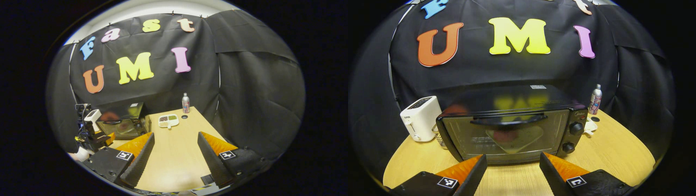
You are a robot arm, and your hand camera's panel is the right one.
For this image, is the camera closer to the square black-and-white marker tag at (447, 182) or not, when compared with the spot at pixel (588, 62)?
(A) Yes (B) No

(A) Yes

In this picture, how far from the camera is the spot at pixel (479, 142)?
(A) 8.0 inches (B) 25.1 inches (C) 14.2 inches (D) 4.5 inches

(A) 8.0 inches

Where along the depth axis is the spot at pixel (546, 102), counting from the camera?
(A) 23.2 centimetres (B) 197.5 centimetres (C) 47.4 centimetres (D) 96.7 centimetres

(A) 23.2 centimetres

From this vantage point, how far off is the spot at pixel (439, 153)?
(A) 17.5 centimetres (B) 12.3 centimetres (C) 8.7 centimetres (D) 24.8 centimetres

(D) 24.8 centimetres

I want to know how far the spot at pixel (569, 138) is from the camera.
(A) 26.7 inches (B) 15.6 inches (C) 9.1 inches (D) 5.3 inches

(C) 9.1 inches

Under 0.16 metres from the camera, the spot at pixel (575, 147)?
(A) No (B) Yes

(A) No

